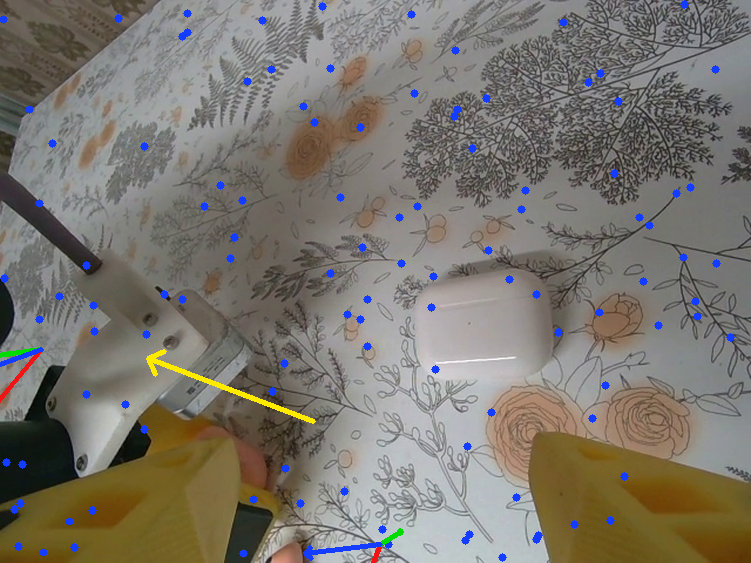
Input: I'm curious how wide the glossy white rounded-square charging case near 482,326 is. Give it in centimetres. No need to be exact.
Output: 6
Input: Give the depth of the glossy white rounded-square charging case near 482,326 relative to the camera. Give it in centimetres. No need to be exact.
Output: 19
